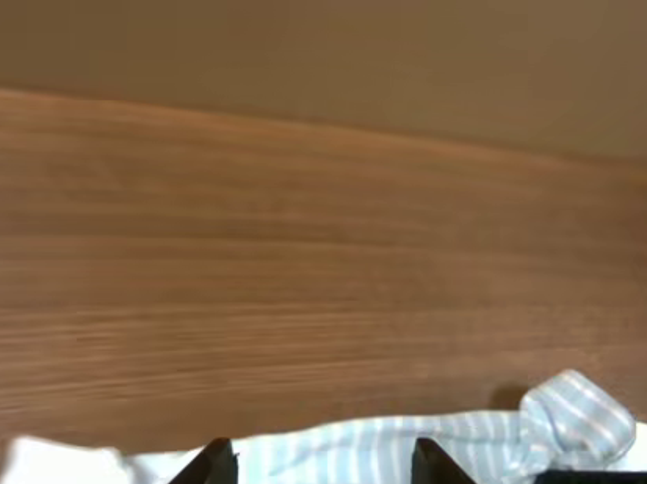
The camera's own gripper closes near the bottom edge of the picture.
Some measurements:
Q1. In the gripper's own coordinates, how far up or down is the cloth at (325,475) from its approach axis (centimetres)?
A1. down: 9 centimetres

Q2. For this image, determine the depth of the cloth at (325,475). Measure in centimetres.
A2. 21 centimetres

